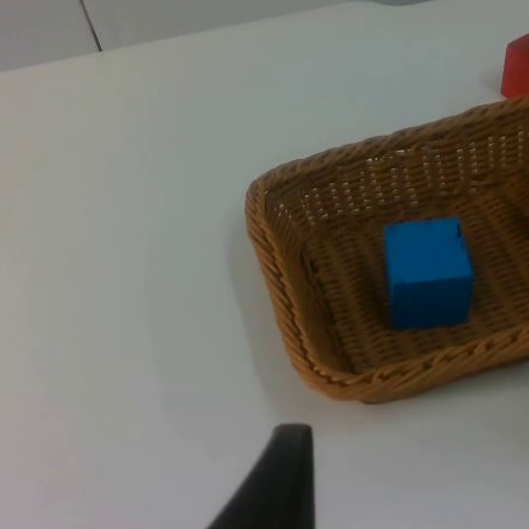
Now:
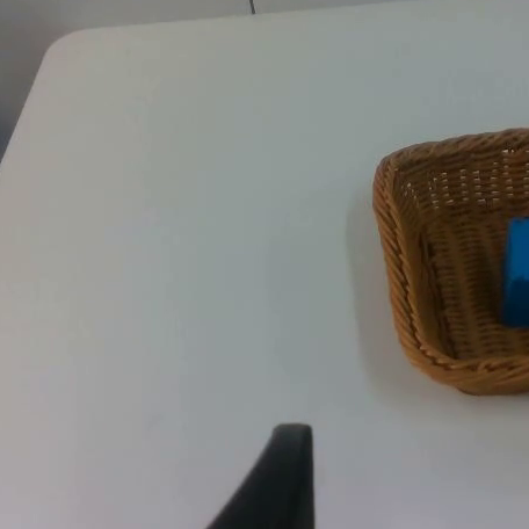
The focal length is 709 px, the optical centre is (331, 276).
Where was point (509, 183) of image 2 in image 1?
[379, 190]
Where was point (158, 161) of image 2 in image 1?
[17, 217]
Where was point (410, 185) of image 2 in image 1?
[282, 205]
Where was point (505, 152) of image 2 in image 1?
[369, 161]
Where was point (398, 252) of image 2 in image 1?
[279, 275]
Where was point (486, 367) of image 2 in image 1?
[380, 376]
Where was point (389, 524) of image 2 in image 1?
out of view
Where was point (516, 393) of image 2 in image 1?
[416, 395]
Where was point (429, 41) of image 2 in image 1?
[283, 58]
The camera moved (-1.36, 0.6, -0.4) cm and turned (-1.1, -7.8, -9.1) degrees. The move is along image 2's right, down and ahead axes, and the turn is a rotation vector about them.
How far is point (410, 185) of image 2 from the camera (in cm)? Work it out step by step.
Match in image 1: (282, 205)
Lens distortion: small
Without the rotation = (282, 205) rotated by (1.1, 7.8, 9.1) degrees = (391, 192)
Shift in x = 391 − 410 = -19 px
Pixels from centre = 391 − 331 = 60 px
Depth = (focal length × move right − pixels from centre × move ahead) / shift = (709 × (-1.36) − 60 × (-0.4)) / (-19) = (-964.24 − (-24)) / (-19) = -940.24 / (-19) = 49.5 cm
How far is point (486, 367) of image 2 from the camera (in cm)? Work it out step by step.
Match in image 1: (380, 376)
Lens distortion: small
Without the rotation = (380, 376) rotated by (1.1, 7.8, 9.1) degrees = (462, 378)
Shift in x = 462 − 486 = -24 px
Pixels from centre = 462 − 331 = 131 px
Depth = (focal length × move right − pixels from centre × move ahead) / shift = (709 × (-1.36) − 131 × (-0.4)) / (-24) = (-964.24 − (-52.4)) / (-24) = -911.84 / (-24) = 38.0 cm
